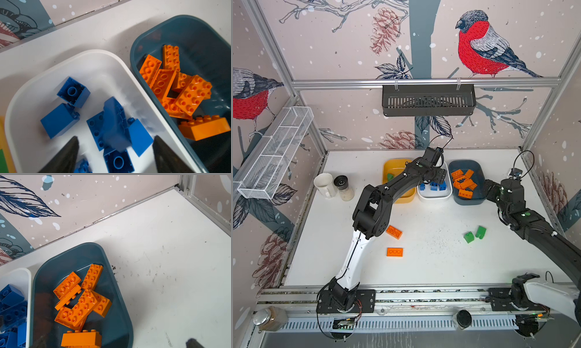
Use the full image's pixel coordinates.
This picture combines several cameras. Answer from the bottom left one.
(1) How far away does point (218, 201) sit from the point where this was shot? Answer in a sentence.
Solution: The depth is 39.9 cm.
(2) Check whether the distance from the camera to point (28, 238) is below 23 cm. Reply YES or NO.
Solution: NO
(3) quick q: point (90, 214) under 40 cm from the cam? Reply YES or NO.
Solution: NO
